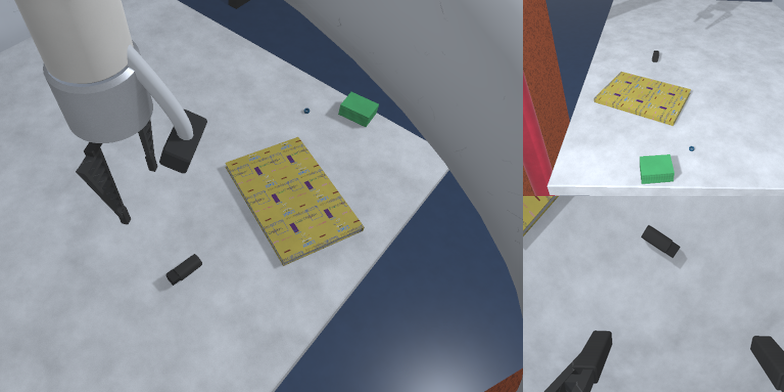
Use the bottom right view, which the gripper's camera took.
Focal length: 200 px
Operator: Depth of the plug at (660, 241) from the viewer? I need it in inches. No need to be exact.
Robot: 10 in
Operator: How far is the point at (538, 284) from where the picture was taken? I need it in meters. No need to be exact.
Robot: 0.31 m
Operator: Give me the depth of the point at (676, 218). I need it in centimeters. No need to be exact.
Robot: 26 cm
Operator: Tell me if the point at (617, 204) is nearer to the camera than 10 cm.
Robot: No
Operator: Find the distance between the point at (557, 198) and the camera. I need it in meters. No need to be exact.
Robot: 0.26 m
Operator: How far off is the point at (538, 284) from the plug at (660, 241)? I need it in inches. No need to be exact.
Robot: 8 in
